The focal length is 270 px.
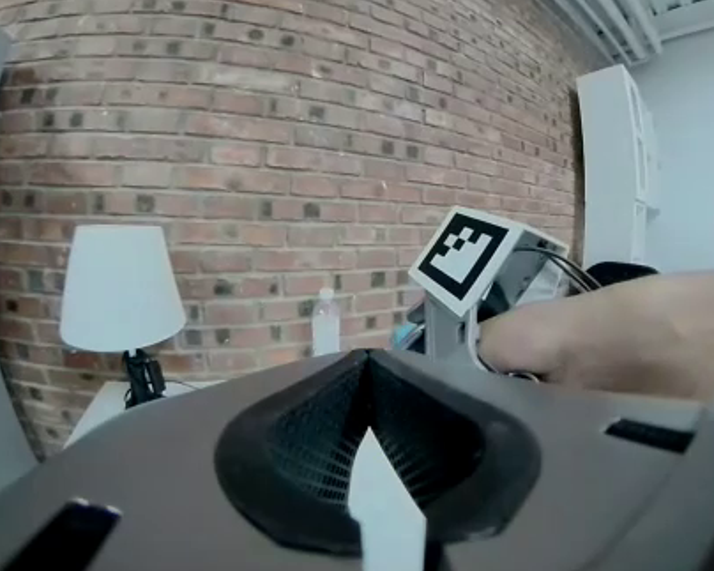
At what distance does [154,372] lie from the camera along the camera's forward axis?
443 mm

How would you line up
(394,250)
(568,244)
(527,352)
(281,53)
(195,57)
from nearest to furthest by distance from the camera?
(527,352)
(195,57)
(281,53)
(394,250)
(568,244)

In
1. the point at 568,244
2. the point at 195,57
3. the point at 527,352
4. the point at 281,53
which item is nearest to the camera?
the point at 527,352

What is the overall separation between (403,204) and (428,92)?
35.3 cm

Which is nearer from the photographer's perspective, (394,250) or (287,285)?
(287,285)

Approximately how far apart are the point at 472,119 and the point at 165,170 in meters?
0.887

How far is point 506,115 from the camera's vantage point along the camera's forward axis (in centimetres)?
76.7

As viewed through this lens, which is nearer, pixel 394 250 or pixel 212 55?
pixel 212 55

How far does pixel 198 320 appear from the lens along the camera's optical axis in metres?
0.561

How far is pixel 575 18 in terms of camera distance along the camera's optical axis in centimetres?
88.4

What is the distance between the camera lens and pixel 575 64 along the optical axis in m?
0.918

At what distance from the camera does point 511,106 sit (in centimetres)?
76.9

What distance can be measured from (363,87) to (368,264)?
18.33 inches

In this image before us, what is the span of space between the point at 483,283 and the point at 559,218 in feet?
4.143

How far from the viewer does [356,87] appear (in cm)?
54.8

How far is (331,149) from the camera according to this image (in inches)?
22.52

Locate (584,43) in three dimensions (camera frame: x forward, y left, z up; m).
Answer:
(0.947, -1.556, 1.496)

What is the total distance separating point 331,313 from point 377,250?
8.09 inches

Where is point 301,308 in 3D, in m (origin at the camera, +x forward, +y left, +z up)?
(0.648, 0.133, -0.057)

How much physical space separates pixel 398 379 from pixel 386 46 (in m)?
0.816

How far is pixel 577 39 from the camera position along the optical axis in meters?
0.904

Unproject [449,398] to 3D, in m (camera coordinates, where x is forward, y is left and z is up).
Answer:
(0.075, -0.026, -0.033)

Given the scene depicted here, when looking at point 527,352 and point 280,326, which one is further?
point 280,326
